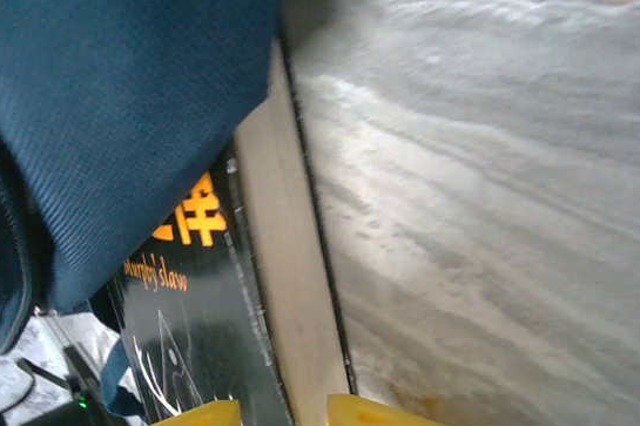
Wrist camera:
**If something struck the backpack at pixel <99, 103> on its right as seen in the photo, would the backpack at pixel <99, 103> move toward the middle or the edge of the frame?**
The edge

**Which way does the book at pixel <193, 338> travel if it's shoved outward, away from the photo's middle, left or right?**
Left

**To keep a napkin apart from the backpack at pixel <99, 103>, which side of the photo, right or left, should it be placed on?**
Right

